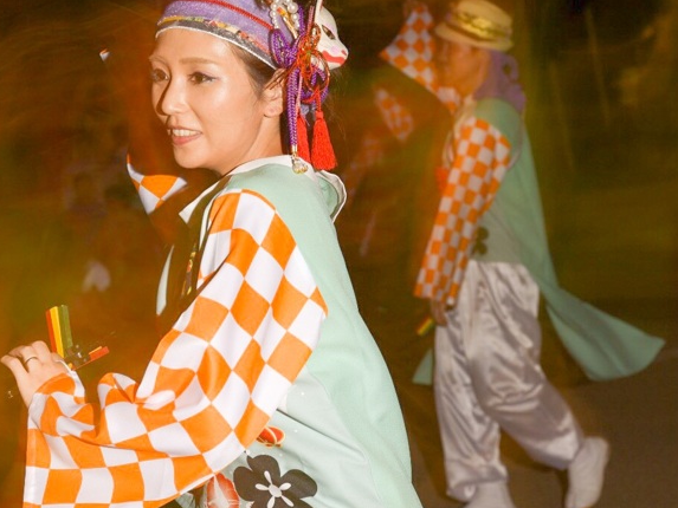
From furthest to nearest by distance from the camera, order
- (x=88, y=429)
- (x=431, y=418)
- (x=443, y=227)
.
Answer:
(x=431, y=418)
(x=443, y=227)
(x=88, y=429)

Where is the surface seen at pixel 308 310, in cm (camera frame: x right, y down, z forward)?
(-5, 9, 203)

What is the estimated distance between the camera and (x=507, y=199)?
208 inches

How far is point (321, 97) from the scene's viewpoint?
2.45 metres

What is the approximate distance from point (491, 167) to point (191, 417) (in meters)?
3.23

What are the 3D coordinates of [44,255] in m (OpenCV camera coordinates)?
(-2.05, 0.01, 8.60)

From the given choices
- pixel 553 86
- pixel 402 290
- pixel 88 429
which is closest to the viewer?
pixel 88 429

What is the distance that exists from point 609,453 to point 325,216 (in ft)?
13.9

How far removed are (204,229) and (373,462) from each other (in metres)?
0.49

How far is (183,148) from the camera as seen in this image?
228 cm

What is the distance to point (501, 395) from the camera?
5.21 metres

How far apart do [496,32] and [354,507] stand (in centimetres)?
336

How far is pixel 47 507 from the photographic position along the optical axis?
1960 millimetres

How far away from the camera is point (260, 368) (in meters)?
1.99

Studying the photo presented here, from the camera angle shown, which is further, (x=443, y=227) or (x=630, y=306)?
(x=630, y=306)

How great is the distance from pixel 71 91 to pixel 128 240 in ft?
5.84

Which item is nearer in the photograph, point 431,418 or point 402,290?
point 431,418

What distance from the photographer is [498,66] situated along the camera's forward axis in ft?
16.8

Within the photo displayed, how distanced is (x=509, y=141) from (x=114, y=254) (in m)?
4.60

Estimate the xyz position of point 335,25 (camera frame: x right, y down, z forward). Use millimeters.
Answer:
(-8, -469, 2574)

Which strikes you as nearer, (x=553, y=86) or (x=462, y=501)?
(x=462, y=501)

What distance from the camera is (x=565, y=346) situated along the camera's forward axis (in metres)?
5.91

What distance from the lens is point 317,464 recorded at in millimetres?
2077
